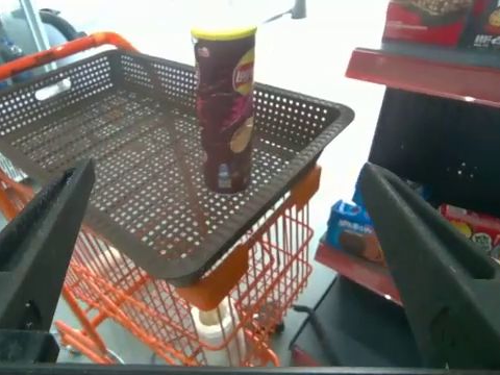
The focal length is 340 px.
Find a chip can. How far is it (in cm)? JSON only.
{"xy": [225, 105], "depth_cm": 38.1}
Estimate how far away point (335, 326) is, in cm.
106.8
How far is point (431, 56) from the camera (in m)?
0.463
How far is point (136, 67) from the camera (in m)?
0.727
